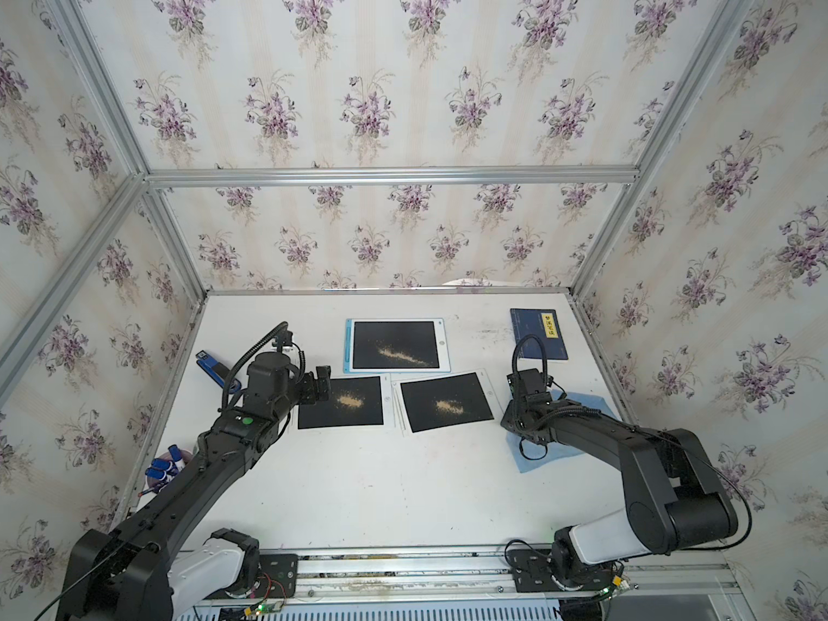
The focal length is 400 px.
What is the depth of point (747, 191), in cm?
73.5
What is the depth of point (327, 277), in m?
1.237
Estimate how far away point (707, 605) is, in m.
0.729
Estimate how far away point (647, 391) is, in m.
0.995
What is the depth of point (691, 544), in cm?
44.1
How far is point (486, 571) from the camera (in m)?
0.766
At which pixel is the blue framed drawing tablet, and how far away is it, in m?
(372, 346), 1.098 m
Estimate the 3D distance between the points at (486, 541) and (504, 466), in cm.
17.1
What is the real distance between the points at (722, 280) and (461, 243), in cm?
60.6
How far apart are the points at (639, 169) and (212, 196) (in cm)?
106.1
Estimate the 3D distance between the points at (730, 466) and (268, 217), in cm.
117.9
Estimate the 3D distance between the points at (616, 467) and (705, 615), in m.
0.484
